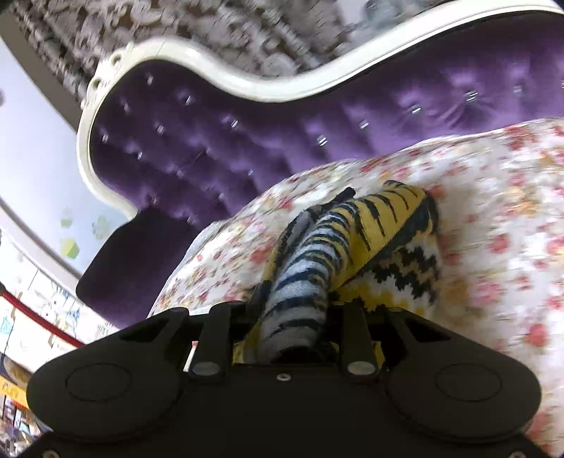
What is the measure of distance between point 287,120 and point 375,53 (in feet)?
0.693

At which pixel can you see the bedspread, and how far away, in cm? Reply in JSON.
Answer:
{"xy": [494, 211], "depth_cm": 21.2}

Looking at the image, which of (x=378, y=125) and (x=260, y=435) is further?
(x=378, y=125)

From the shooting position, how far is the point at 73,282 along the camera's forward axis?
60.0 cm

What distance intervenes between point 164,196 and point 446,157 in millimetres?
606

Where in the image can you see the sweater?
(317, 254)

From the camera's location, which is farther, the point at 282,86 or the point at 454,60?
the point at 282,86

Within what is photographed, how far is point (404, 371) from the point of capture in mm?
52

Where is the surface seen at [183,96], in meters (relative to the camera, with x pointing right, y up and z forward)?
(-0.220, 0.291, 0.486)

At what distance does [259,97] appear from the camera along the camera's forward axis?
47.3cm

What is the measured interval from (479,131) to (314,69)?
11.65 inches

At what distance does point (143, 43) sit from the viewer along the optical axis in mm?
436

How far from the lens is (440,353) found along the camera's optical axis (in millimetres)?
55

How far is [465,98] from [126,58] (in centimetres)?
72.2

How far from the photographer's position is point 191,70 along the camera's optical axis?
0.458 m

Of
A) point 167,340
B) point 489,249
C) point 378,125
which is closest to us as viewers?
point 167,340

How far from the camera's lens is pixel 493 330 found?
0.496ft

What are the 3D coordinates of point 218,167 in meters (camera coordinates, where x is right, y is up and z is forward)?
(-0.152, 0.144, 0.573)

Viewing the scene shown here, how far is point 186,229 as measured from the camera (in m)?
0.641

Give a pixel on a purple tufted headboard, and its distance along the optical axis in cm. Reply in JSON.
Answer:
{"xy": [247, 141], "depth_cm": 52.0}
